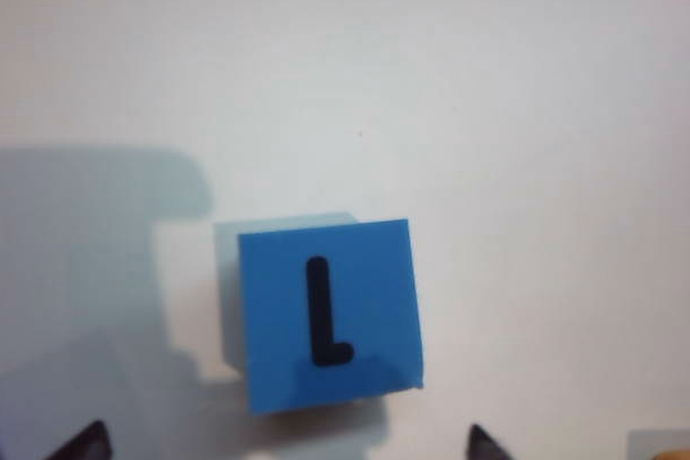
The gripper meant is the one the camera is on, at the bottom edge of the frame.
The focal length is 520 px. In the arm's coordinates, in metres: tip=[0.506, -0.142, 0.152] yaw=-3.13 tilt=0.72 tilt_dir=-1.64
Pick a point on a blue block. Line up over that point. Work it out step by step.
Blue block: pixel (304, 364)
Going straight down, the gripper lands at: (288, 409)
Gap right in the image ≈ 0.004 m
Gap up in the image ≈ 0.012 m
Image right, in the arm's axes = (cos(yaw), sin(yaw)) = (cos(-3.13), sin(-3.13)) = (-1.000, -0.012)
Image up, in the arm's axes = (-sin(yaw), cos(yaw)) = (0.012, -1.000)
Move = gap right × image right + gap up × image up = 0.004 × (-1.000, -0.012) + 0.012 × (0.012, -1.000) = (-0.004, -0.012) m
Goal = tip + move = (0.506, -0.142) + (-0.004, -0.012) = (0.502, -0.154) m
Length of the move = √((-0.004)² + (-0.012)²) = 0.013 m
Lined up before the move (within 0.02 m)? 0.013 < 0.02, so yes
